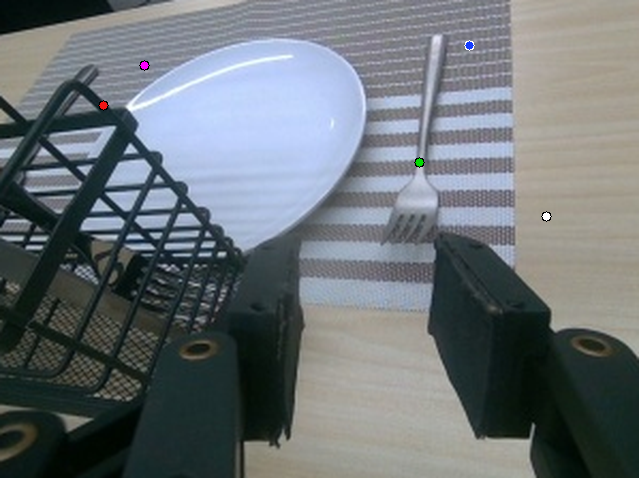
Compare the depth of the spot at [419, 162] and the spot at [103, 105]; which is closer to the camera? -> spot at [103, 105]
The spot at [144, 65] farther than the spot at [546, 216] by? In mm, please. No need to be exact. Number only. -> 196
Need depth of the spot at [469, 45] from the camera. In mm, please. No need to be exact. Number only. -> 311
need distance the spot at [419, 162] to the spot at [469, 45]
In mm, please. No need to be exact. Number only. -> 110
